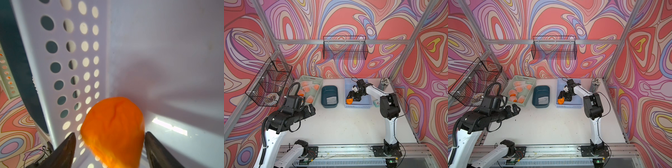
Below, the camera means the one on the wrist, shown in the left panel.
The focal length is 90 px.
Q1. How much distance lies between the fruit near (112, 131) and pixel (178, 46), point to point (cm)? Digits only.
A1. 8.6

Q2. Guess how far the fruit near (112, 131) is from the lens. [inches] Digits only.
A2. 3.0

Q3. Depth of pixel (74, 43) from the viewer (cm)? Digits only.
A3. 8.6

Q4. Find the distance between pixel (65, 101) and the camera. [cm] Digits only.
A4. 9.4

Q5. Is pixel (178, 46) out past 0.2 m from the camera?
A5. no

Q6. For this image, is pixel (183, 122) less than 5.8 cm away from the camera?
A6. no

